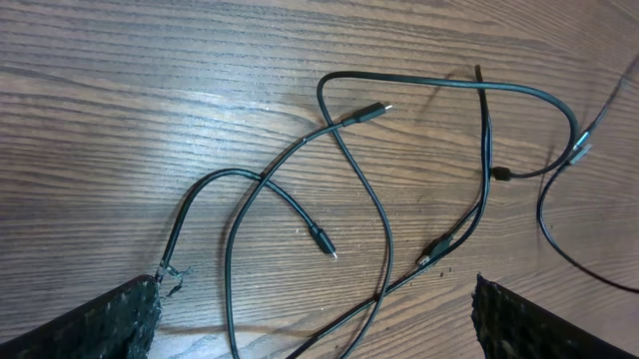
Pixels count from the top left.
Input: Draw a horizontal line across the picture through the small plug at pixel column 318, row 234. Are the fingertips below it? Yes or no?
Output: Yes.
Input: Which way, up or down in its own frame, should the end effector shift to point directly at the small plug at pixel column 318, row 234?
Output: Down.
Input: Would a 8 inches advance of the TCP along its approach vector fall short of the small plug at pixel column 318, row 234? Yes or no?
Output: No.
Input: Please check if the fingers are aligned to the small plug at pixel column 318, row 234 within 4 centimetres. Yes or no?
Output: No.
